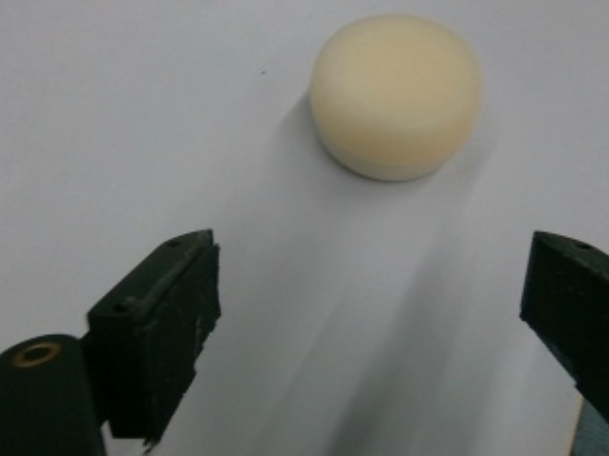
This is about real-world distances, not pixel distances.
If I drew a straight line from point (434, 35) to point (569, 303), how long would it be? approx 0.119 metres
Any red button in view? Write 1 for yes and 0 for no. 0
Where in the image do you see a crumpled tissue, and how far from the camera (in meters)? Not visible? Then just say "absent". absent
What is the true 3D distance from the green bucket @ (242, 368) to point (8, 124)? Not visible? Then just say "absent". absent
